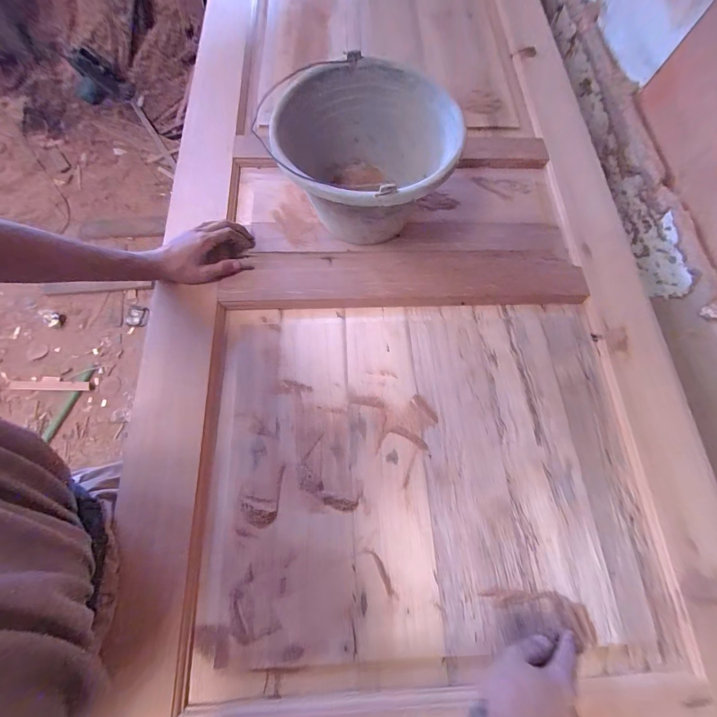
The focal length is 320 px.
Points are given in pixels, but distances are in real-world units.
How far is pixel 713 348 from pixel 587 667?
590mm

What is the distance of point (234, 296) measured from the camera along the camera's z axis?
51.7 cm

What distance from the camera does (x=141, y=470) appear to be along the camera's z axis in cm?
45.4

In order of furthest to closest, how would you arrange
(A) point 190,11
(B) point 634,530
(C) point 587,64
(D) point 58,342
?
(A) point 190,11
(D) point 58,342
(C) point 587,64
(B) point 634,530

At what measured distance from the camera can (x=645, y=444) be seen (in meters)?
0.469

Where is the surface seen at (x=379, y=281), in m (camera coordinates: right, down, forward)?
(0.035, -0.129, 0.531)

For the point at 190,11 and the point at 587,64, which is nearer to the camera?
the point at 587,64

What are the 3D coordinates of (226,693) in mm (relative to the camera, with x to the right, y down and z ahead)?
(-150, 383, 363)

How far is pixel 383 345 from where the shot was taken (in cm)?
50.2

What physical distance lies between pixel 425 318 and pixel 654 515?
1.365ft

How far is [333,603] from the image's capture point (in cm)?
38.5

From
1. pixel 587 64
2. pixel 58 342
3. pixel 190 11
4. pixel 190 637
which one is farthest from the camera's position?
pixel 190 11

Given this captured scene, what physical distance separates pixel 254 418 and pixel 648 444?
1.899ft

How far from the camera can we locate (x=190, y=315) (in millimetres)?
517

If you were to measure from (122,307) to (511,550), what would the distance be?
6.391 ft

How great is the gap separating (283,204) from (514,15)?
2.524 feet

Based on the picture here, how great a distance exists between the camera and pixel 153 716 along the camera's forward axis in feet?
1.088

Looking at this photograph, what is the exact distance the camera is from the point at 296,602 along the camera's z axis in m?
0.386

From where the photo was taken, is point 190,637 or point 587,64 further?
point 587,64

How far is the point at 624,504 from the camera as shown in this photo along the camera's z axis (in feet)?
1.451

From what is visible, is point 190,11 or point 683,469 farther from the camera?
point 190,11

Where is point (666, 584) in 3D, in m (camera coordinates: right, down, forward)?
(0.397, 0.291, 0.409)

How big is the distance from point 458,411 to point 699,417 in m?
0.518
